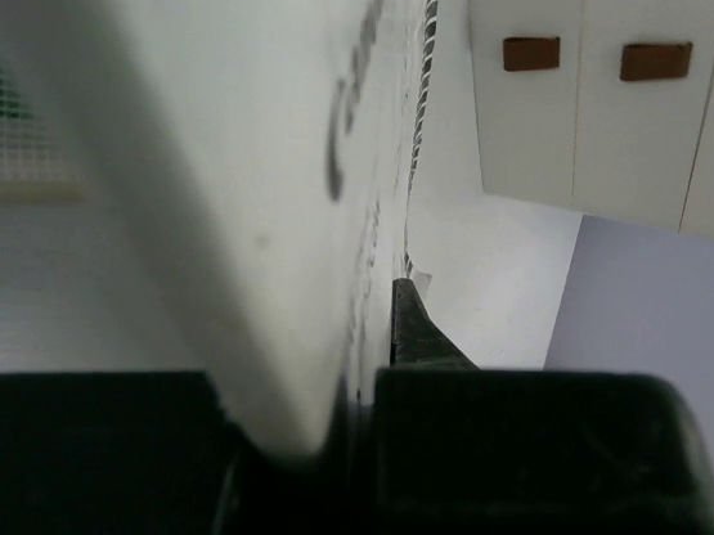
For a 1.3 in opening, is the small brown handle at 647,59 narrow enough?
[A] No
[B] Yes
B
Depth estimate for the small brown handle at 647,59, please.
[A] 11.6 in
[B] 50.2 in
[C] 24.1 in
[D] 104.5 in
A
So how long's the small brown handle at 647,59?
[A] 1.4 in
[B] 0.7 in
A
